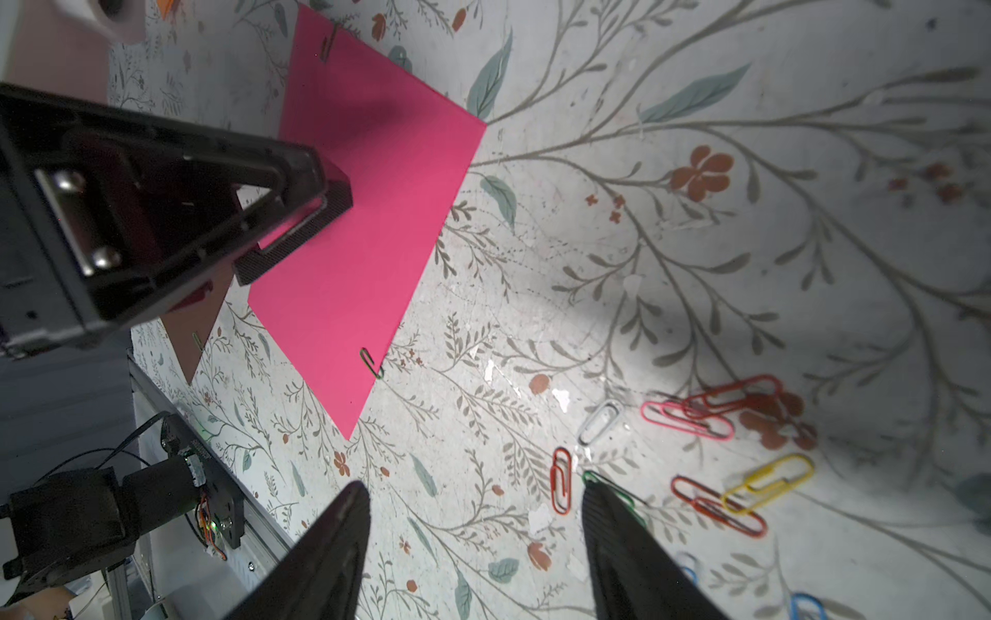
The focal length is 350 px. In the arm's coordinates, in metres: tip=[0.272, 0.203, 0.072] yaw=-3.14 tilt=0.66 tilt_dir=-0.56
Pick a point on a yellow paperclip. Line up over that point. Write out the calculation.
Yellow paperclip: at (782, 485)
Where the gripper would land: (564, 416)
Error right in the picture ≈ 0.071 m
Error up in the picture ≈ -0.003 m
Picture right, in the arm's axes = (cos(yaw), sin(yaw)) = (cos(-3.14), sin(-3.14)) = (-1.000, -0.002)
Picture up, in the arm's axes = (-sin(yaw), cos(yaw)) = (0.002, -1.000)
Move = error right × picture right + error up × picture up = 0.071 × (-1.000, -0.002) + (-0.003) × (0.002, -1.000) = (-0.071, 0.003) m
Target = tip + move = (0.272, 0.203) + (-0.071, 0.003) = (0.201, 0.206) m
Length of the move = √((-0.071)² + 0.003²) = 0.071 m
Lined up already (within 0.02 m)? 0.071 ≥ 0.02, so no
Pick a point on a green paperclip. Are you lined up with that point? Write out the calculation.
Green paperclip: at (366, 356)
Where the gripper would land: (564, 416)
Error right in the picture ≈ -0.128 m
Error up in the picture ≈ 0.004 m
Picture right, in the arm's axes = (cos(yaw), sin(yaw)) = (cos(-3.14), sin(-3.14)) = (-1.000, -0.002)
Picture up, in the arm's axes = (-sin(yaw), cos(yaw)) = (0.002, -1.000)
Move = error right × picture right + error up × picture up = -0.128 × (-1.000, -0.002) + 0.004 × (0.002, -1.000) = (0.128, -0.004) m
Target = tip + move = (0.272, 0.203) + (0.128, -0.004) = (0.400, 0.199) m
Length of the move = √(0.128² + (-0.004)²) = 0.128 m
Lined up (within 0.02 m)? 0.128 ≥ 0.02, so no
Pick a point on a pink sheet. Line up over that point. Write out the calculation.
Pink sheet: at (394, 134)
Where the gripper would land: (564, 416)
Error right in the picture ≈ -0.095 m
Error up in the picture ≈ 0.121 m
Picture right, in the arm's axes = (cos(yaw), sin(yaw)) = (cos(-3.14), sin(-3.14)) = (-1.000, -0.002)
Picture up, in the arm's axes = (-sin(yaw), cos(yaw)) = (0.002, -1.000)
Move = error right × picture right + error up × picture up = -0.095 × (-1.000, -0.002) + 0.121 × (0.002, -1.000) = (0.095, -0.121) m
Target = tip + move = (0.272, 0.203) + (0.095, -0.121) = (0.367, 0.082) m
Length of the move = √(0.095² + (-0.121)²) = 0.154 m
Lined up already (within 0.02 m)? 0.154 ≥ 0.02, so no
